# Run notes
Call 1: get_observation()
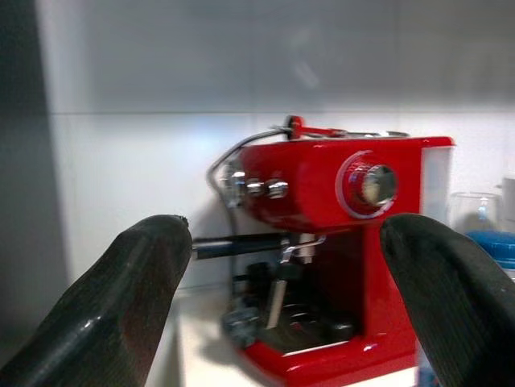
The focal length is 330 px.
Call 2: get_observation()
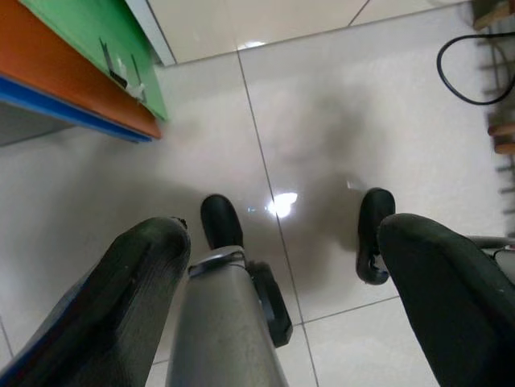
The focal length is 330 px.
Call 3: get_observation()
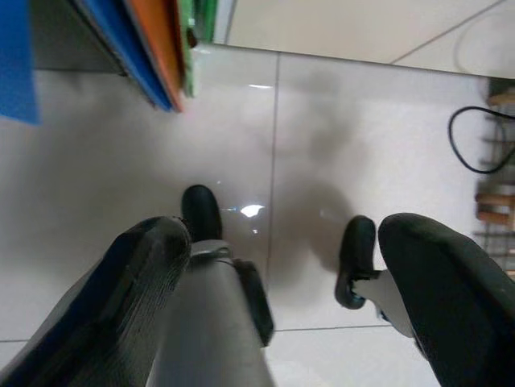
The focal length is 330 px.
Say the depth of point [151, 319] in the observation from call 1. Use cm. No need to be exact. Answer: Roughly 7 centimeters.
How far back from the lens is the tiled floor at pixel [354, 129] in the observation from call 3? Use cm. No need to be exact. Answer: Roughly 68 centimeters.
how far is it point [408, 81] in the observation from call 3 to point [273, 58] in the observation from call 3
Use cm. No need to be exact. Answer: Roughly 29 centimeters.
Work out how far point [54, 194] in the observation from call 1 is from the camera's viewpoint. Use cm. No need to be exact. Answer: Roughly 47 centimeters.
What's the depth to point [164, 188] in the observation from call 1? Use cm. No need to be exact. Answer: Roughly 51 centimeters.
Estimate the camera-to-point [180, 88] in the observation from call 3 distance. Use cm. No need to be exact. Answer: Roughly 56 centimeters.
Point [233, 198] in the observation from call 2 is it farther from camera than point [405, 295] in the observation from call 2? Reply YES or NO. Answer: YES.
